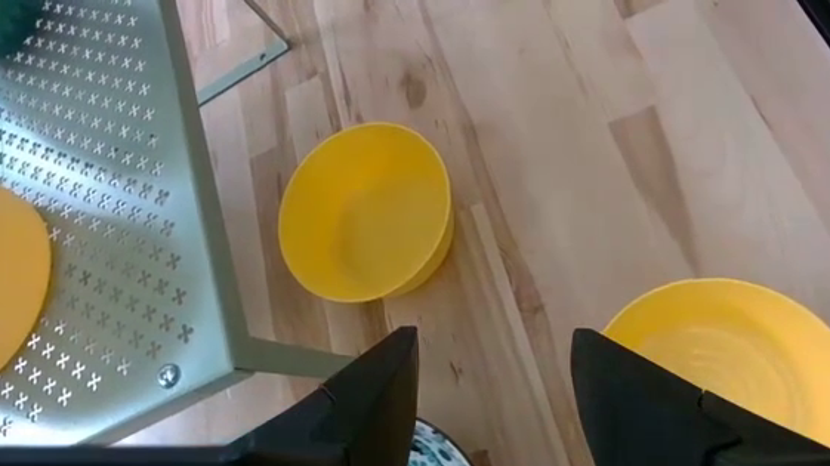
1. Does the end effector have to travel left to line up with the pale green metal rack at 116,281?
Yes
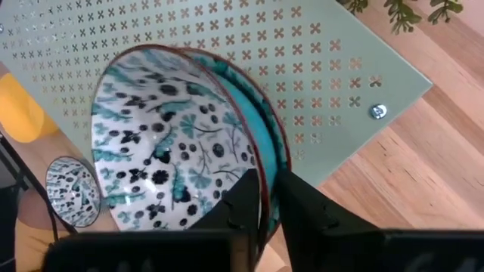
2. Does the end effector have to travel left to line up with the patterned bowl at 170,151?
Yes
